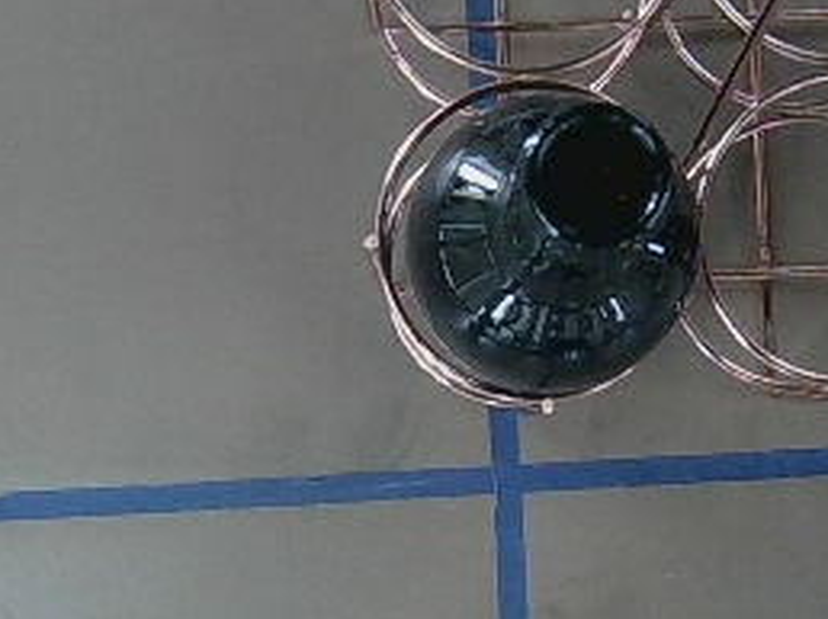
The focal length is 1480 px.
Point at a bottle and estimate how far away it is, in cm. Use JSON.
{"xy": [553, 222], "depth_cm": 25.9}
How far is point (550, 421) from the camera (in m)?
0.515
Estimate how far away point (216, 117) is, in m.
0.513
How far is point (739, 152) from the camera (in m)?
0.516
